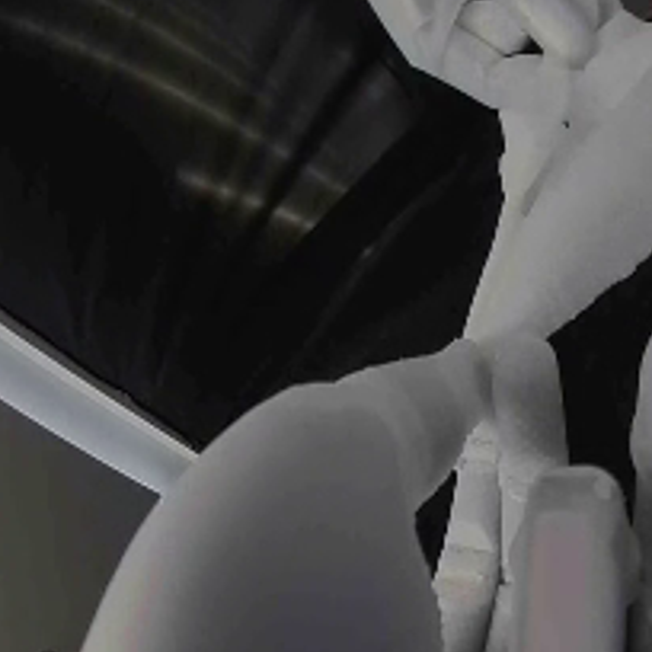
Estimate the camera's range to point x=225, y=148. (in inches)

44.0

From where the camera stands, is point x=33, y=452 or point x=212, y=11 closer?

point x=212, y=11

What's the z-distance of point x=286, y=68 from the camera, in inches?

41.5

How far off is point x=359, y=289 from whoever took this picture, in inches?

48.7

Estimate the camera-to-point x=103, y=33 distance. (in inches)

37.4

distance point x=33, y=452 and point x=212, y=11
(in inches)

41.9

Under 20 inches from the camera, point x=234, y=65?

No.

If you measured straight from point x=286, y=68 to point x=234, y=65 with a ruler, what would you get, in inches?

4.9

